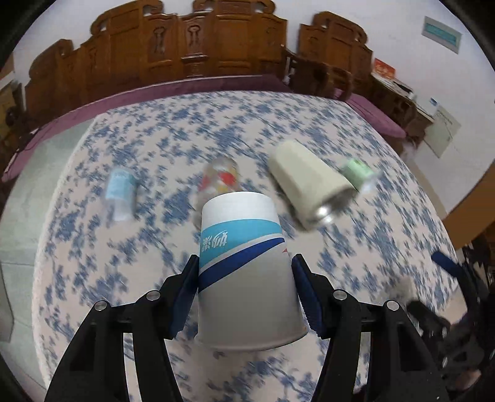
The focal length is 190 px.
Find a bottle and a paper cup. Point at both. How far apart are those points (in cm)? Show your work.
Bottle: at (119, 194), depth ≈ 22.6 cm
Paper cup: at (247, 278), depth ≈ 8.9 cm
Difference across the image ≈ 19.1 cm
Depth difference = 22.6 − 8.9 = 13.7 cm
Straight-line distance = √(difference across the image² + depth difference²) = √(19.1² + 13.7²) = 23.5 cm
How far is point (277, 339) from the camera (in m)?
0.074
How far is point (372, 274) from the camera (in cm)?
24.4
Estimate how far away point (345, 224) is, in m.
0.293
